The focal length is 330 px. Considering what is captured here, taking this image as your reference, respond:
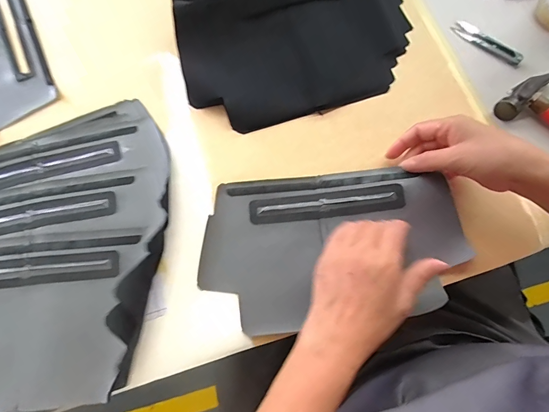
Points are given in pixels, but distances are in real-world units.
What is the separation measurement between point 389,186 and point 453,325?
0.753 ft

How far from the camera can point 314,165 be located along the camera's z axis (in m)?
0.413

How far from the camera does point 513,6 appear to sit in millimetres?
485

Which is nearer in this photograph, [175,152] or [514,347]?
[514,347]

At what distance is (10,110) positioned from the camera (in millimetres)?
423

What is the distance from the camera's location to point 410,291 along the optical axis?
1.000 feet

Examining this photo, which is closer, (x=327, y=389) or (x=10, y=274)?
(x=327, y=389)

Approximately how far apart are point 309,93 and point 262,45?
0.084 meters

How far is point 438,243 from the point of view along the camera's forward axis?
1.221 feet

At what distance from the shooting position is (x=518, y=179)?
0.327 meters

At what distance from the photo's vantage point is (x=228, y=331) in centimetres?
35.4

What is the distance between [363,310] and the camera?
0.283m

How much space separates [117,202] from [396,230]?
1.007 ft

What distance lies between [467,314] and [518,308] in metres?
0.079

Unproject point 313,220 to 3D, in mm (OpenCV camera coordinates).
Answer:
(45, 17, 386)

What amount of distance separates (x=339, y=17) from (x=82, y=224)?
0.409 meters

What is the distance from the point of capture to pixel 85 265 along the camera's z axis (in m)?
0.358

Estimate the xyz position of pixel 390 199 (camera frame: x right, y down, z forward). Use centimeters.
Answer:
(13.2, -0.7, 38.1)

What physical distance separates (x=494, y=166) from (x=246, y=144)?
27.1 centimetres

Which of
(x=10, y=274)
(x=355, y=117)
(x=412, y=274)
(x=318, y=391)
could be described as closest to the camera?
(x=318, y=391)

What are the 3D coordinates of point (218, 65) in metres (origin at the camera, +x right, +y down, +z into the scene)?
(-0.071, -0.176, 0.418)

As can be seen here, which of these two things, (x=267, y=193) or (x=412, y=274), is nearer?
(x=412, y=274)

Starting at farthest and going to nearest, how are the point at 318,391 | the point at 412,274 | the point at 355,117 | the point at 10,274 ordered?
the point at 355,117 → the point at 10,274 → the point at 412,274 → the point at 318,391
